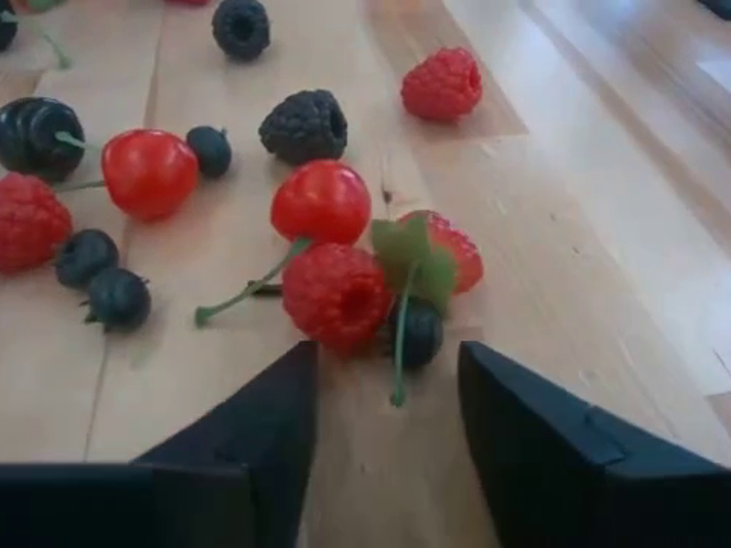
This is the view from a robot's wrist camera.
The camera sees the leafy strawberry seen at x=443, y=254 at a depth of 11 centimeters.
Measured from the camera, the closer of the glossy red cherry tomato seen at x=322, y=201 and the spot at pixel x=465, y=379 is the spot at pixel x=465, y=379.
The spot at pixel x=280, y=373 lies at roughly 9 centimeters from the camera.
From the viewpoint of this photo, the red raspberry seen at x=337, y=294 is 10 centimeters away.
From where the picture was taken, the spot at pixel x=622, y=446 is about 6 centimeters away.
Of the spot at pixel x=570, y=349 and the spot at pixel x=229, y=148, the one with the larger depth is the spot at pixel x=229, y=148.
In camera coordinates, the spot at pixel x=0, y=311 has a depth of 12 centimeters.
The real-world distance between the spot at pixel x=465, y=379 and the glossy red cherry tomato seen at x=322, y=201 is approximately 5 centimeters.
